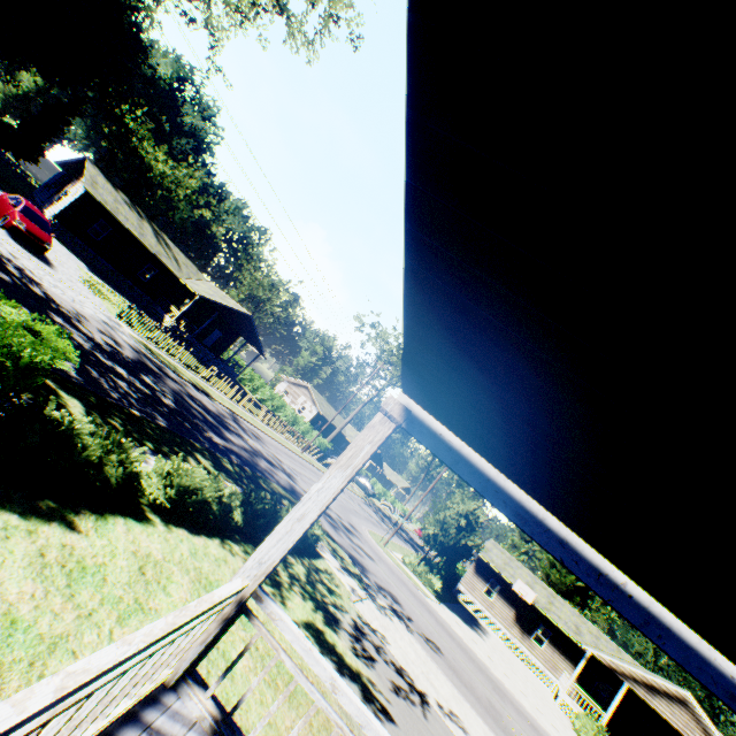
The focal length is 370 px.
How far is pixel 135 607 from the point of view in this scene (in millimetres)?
5109

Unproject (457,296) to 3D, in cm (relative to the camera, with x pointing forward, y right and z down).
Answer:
(171, 41, -33)

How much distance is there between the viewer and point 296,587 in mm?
9656

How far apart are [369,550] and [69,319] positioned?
1854 cm

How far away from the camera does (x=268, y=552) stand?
361 cm

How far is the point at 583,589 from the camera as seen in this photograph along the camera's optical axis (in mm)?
42375

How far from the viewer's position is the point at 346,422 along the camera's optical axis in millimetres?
44781

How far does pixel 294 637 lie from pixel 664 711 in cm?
3539

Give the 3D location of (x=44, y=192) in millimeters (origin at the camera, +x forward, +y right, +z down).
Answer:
(33125, -29140, -15786)

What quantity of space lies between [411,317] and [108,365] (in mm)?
14275

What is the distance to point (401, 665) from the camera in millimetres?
10734

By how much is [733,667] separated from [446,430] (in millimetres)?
3052

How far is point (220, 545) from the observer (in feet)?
27.6

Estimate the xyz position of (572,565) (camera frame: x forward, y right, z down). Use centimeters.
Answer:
(347, 193, 186)

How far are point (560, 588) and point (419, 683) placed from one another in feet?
136

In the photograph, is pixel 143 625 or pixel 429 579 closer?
pixel 143 625

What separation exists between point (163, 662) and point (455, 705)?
11998 millimetres

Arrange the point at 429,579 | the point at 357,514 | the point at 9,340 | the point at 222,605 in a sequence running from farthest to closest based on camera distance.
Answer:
the point at 357,514 → the point at 429,579 → the point at 9,340 → the point at 222,605

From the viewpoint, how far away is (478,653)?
2053 centimetres

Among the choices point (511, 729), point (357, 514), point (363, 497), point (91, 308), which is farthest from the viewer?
point (363, 497)

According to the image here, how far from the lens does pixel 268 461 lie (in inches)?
798

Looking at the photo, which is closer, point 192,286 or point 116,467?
point 116,467

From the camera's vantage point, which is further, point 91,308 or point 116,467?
point 91,308
